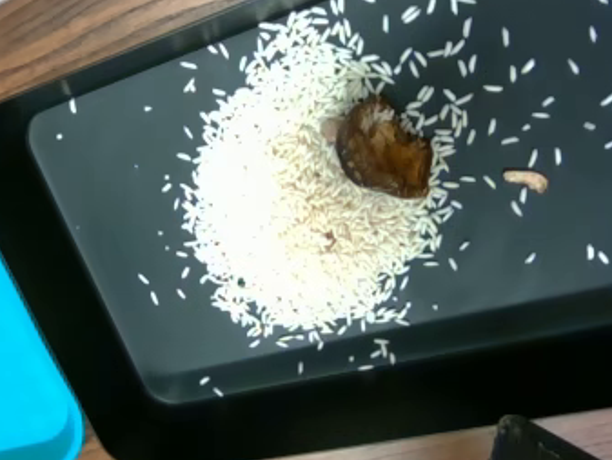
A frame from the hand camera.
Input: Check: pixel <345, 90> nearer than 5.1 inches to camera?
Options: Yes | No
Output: No
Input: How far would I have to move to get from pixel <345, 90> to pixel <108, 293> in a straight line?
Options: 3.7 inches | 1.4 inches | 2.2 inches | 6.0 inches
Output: 6.0 inches
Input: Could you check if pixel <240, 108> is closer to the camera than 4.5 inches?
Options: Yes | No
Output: No
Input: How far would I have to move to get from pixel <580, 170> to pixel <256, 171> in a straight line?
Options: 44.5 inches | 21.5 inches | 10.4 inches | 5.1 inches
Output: 5.1 inches
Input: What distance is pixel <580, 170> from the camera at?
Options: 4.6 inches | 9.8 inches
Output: 9.8 inches
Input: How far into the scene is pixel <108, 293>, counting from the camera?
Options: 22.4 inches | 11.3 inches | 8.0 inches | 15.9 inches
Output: 11.3 inches
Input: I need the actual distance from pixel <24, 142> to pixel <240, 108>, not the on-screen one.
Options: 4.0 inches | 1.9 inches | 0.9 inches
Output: 4.0 inches
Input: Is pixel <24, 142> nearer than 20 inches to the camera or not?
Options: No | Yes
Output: Yes
